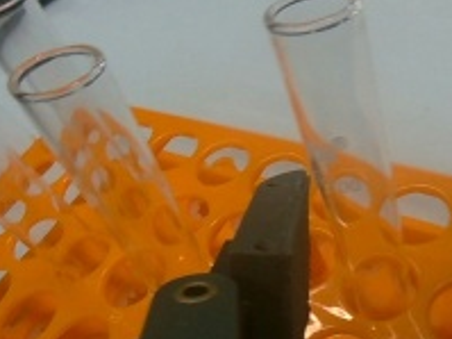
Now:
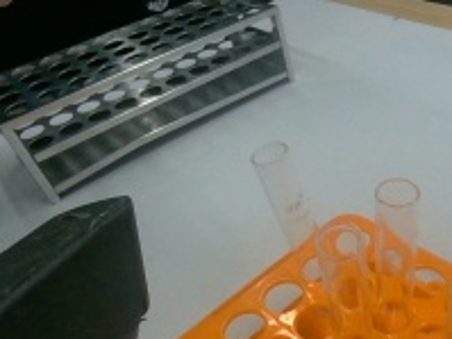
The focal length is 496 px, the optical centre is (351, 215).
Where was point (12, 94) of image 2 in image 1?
out of view
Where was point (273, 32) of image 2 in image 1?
out of view
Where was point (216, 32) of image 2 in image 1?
out of view
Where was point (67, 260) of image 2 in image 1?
on the gripper
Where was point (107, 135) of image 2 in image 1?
out of view
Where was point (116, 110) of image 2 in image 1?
out of view
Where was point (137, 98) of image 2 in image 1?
out of view
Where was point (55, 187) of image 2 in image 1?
out of view
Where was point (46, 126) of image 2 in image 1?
out of view
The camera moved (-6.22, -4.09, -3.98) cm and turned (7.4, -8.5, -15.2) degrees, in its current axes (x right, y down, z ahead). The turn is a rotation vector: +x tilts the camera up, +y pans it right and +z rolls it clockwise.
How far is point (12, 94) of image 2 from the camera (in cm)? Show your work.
Same point in image 1: out of view, so can't triangulate
Depth by eye ≈ 37.4 cm
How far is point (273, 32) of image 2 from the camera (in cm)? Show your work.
Same point in image 1: out of view, so can't triangulate
Depth by eye ≈ 46.3 cm
